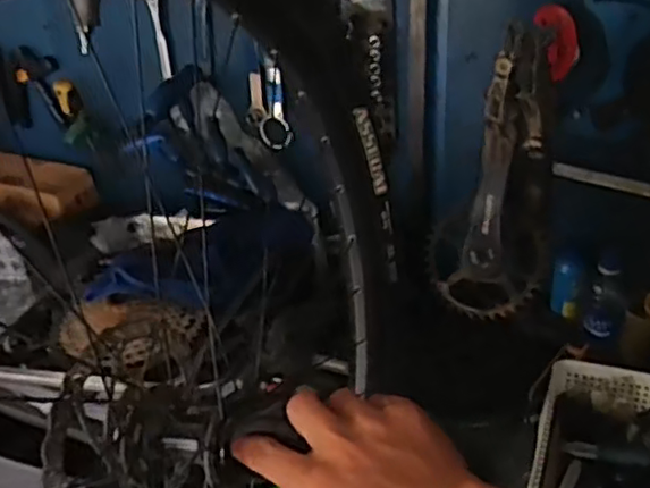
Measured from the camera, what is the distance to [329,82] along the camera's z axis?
0.647 meters

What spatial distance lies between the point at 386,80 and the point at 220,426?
0.669 meters

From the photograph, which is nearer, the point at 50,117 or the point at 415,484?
the point at 415,484

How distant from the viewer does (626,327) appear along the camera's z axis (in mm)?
960

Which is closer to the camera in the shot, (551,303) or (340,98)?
(340,98)

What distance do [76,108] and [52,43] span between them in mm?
115

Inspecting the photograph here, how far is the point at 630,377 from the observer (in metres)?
0.866

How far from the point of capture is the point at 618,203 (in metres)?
0.933

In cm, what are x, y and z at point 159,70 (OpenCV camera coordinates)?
(-25.2, -27.1, 118.3)

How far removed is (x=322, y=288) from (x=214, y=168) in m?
0.246

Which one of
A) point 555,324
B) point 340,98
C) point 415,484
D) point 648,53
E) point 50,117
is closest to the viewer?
point 415,484

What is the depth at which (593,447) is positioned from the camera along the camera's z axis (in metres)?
0.831

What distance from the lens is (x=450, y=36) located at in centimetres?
96.2

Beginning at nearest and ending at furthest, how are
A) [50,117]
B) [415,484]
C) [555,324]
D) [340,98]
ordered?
[415,484]
[340,98]
[555,324]
[50,117]

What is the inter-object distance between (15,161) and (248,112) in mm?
481

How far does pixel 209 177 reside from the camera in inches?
48.86

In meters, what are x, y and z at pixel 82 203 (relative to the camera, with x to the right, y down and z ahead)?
(-0.426, -0.073, 1.385)

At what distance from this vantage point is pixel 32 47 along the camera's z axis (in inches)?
51.18

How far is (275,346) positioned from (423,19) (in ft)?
1.553

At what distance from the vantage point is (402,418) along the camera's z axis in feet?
1.485

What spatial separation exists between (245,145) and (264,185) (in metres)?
0.070

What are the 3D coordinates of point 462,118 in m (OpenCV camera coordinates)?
(0.196, -0.178, 1.004)

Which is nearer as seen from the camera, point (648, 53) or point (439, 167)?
point (648, 53)
